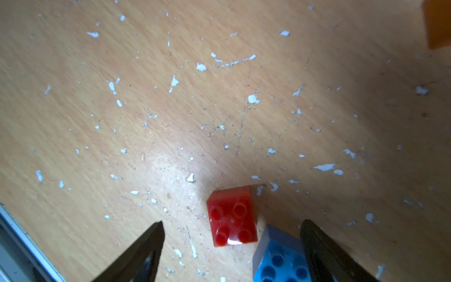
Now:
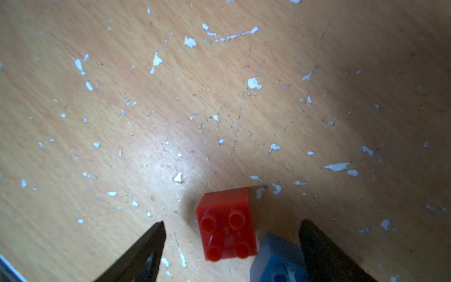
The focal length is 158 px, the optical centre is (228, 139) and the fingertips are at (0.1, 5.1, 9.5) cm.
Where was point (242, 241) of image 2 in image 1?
[245, 228]
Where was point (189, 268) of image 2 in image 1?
[199, 258]
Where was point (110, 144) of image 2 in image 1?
[134, 150]
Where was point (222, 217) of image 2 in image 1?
[227, 209]
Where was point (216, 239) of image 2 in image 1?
[223, 227]
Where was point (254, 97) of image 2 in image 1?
[254, 110]
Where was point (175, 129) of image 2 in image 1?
[188, 137]
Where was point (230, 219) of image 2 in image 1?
[234, 209]
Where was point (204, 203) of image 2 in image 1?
[213, 199]
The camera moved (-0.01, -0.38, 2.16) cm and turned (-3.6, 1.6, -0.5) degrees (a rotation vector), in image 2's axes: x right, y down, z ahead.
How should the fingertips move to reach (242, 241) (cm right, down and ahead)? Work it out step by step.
Match in image 1: (245, 228)
Lens distortion: small
Corrected for the turn = (245, 228) rotated by (3.6, -1.6, 0.5) degrees = (239, 215)
Disparity in y = 215 - 241 = -26 px
Pixels from centre = 215 - 139 = 76 px
Depth = (focal length * move down - pixels from centre * move ahead) / disparity = (158 * (-0.38) - 76 * 2.16) / (-26) = (-60.04 - 164.16) / (-26) = -224.2 / (-26) = 8.6 cm
Right of the camera ≈ 0.8 cm
Down from the camera ≈ 5.2 cm
Offset = (right, down, depth) - fingertips = (0.8, 5.2, 8.6) - (0.1, 5.1, 9.5) = (0.7, 0.1, -0.9) cm
Between the fingers? yes
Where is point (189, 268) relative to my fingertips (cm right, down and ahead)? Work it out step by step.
Match in image 1: (199, 258)
Lens distortion: small
Corrected for the turn = (199, 258) rotated by (3.6, -1.6, 0.5) degrees = (195, 243)
Disparity in y = 243 - 268 = -25 px
Pixels from centre = 243 - 139 = 104 px
Depth = (focal length * move down - pixels from centre * move ahead) / disparity = (158 * (-0.38) - 104 * 2.16) / (-25) = (-60.04 - 224.64) / (-25) = -284.68 / (-25) = 11.4 cm
Right of the camera ≈ -2.8 cm
Down from the camera ≈ 8.7 cm
Offset = (right, down, depth) - fingertips = (-2.8, 8.7, 11.4) - (0.1, 5.1, 9.5) = (-2.9, 3.6, 1.9) cm
Between the fingers? no
